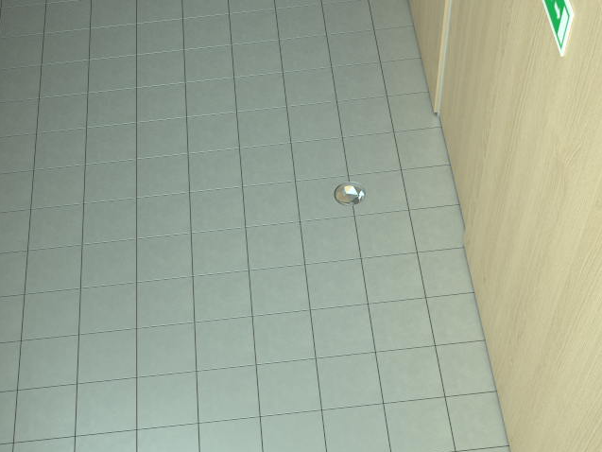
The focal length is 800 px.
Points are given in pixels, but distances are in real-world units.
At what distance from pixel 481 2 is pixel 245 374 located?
211 cm

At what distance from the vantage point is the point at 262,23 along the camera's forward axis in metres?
6.21

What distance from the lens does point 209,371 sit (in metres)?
4.30

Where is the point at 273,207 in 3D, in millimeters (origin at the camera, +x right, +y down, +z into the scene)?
(-163, -95, 5067)

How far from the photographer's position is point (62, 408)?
4196mm

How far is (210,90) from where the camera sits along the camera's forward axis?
579 centimetres

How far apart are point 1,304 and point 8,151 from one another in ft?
3.96

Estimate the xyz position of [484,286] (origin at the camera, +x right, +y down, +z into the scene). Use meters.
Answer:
(0.96, 0.31, 4.29)

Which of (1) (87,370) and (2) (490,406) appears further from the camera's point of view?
(1) (87,370)

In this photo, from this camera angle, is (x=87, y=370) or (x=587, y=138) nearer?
(x=587, y=138)

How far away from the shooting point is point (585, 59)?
110 inches

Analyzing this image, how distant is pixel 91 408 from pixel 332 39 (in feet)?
10.2

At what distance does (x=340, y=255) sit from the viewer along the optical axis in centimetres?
478

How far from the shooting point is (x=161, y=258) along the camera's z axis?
4851mm

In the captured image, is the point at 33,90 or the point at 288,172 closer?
the point at 288,172

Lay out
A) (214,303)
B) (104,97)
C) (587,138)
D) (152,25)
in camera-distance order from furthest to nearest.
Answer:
1. (152,25)
2. (104,97)
3. (214,303)
4. (587,138)

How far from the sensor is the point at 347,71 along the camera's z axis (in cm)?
583

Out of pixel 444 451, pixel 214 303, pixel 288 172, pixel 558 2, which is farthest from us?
pixel 288 172

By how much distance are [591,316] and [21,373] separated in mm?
3023

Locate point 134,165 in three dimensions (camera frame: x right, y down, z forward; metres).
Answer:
(-1.03, -0.35, 5.37)

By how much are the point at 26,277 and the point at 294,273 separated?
155 centimetres

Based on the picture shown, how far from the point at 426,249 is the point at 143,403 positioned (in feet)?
6.02

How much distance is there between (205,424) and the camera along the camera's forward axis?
408cm
